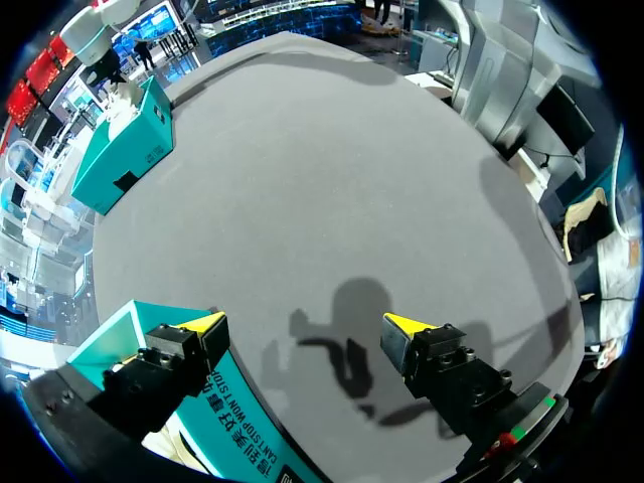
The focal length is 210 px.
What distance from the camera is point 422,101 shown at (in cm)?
36.3

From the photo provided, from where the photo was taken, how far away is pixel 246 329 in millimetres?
253

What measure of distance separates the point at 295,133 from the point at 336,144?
0.270 ft

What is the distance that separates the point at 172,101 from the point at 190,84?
0.353ft

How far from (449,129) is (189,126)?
2.003 ft

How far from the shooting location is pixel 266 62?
501 millimetres

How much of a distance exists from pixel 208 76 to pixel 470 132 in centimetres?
84.4

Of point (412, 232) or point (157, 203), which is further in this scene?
point (157, 203)

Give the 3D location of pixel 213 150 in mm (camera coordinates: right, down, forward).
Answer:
(-206, -184, 370)

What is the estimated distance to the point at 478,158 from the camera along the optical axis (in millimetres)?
300

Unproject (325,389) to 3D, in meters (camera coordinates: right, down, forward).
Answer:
(0.012, 0.185, 0.218)

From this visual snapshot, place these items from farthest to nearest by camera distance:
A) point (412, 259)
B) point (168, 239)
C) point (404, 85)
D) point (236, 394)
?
1. point (404, 85)
2. point (168, 239)
3. point (412, 259)
4. point (236, 394)

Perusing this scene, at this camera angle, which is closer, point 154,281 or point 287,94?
point 154,281

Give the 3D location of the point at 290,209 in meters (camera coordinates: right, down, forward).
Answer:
(-0.036, -0.045, 0.303)

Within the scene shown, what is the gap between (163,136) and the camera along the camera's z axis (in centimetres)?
35.9

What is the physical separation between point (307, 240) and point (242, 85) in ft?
1.688

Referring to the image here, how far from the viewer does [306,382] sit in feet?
0.732

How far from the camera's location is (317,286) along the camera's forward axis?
0.263m

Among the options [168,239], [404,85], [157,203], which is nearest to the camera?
[168,239]

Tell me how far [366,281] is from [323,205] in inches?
4.74

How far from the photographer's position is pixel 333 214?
0.960 ft

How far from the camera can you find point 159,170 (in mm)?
381

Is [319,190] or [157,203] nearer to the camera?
[319,190]
